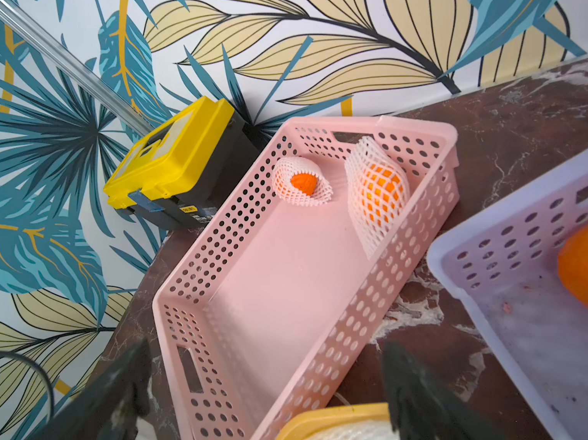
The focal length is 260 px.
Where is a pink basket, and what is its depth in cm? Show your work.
Position in the image: (273, 300)
Opposite edges: (216, 215), (379, 323)
Apparent span = √((379 − 216)² + (323 − 215)²) = 196 px
True span ≈ 25.7 cm
Distance = focal length × true span ÷ apparent span = 260 × 25.7 ÷ 196 = 34.1 cm
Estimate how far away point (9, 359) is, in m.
0.52
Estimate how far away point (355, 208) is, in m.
0.28
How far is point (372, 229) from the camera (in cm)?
25.6
